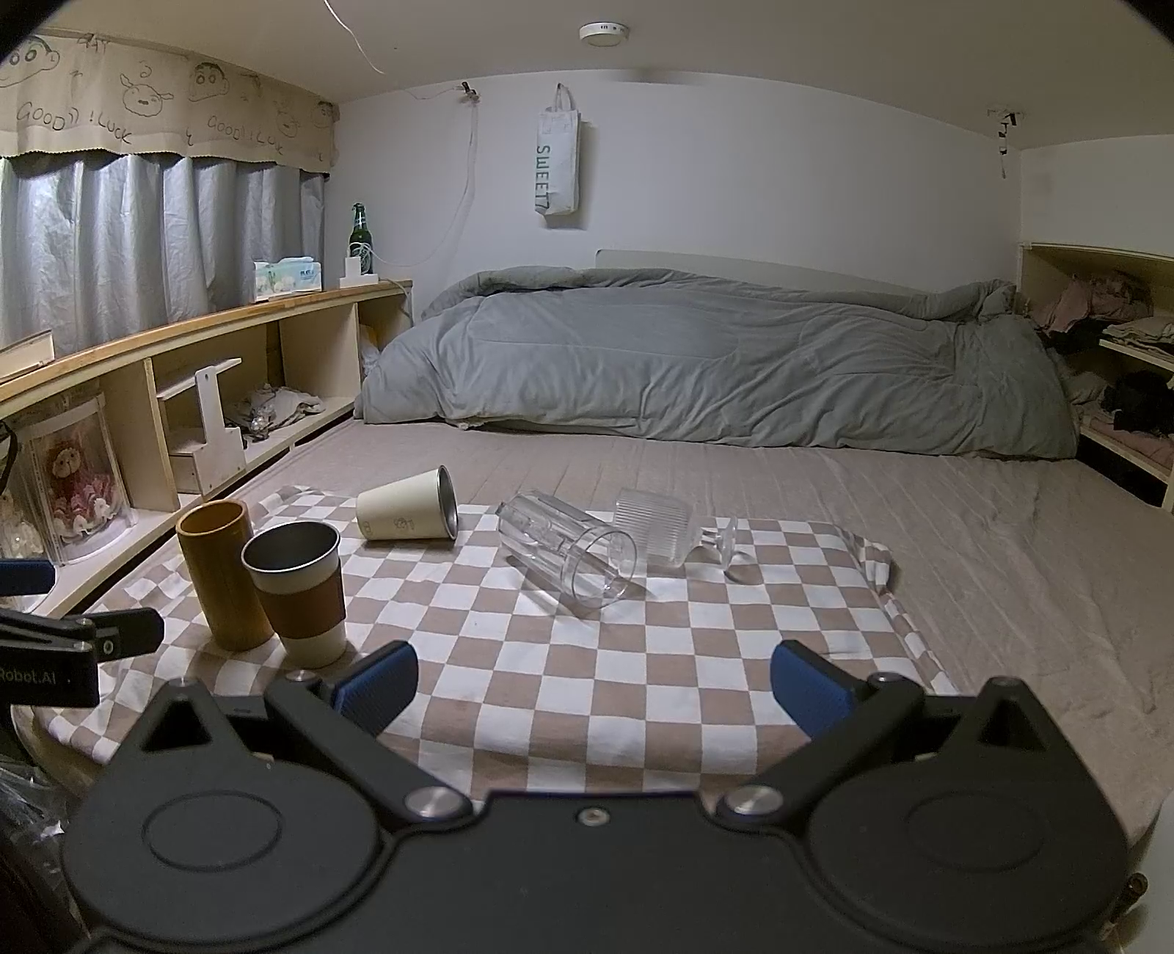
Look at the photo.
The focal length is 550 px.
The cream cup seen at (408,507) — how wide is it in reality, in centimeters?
Best guess: 7.0 centimeters.
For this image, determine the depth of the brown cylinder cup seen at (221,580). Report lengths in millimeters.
Maybe 383 millimeters.
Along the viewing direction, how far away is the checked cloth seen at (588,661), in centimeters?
The depth is 43.4 centimeters.
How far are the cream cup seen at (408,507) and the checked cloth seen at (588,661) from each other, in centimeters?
Looks like 27.5 centimeters.
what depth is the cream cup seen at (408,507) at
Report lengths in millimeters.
It's 575 millimeters away.
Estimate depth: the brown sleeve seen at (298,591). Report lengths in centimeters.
Depth: 36.8 centimeters.
